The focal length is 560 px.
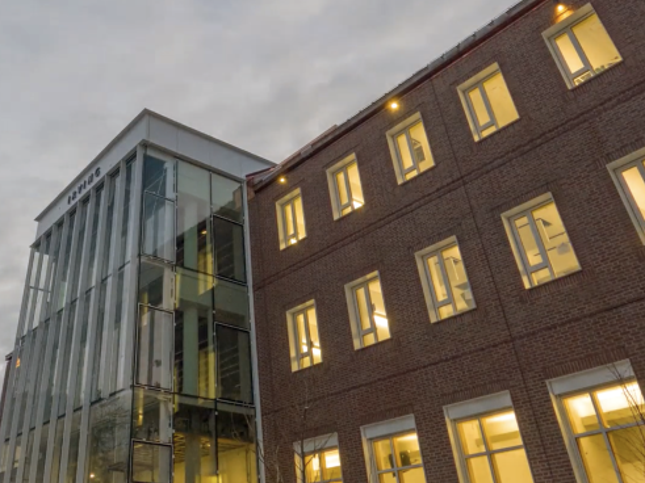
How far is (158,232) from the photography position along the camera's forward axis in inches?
701

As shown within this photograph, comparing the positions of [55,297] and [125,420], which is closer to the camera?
[125,420]

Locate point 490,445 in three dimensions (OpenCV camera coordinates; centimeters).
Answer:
(370, 450, 1198)

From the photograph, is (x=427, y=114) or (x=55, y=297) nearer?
(x=427, y=114)

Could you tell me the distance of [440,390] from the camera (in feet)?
42.8

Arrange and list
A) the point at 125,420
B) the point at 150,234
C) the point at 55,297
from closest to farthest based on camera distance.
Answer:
the point at 125,420 < the point at 150,234 < the point at 55,297

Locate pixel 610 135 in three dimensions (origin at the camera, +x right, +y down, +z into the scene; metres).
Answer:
(6.27, -2.31, 11.91)

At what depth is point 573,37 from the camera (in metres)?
13.6

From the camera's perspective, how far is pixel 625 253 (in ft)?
35.7

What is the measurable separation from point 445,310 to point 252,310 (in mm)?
7461

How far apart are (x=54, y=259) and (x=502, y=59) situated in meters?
17.2

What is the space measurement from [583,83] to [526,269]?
4.56m

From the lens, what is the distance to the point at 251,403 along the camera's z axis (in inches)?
684

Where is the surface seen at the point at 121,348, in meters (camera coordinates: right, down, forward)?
(-5.46, 2.95, 15.86)

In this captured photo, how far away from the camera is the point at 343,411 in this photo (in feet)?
49.1

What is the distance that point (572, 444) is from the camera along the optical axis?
10.6 m

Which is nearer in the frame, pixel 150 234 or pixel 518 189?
pixel 518 189

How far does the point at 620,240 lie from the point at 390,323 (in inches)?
236

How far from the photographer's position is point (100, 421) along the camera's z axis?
15588 mm

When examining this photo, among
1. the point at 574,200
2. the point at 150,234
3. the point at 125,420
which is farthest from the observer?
the point at 150,234

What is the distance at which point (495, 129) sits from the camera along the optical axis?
14.3 meters

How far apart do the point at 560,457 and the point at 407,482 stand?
4.00 meters

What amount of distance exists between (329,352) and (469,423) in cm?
480
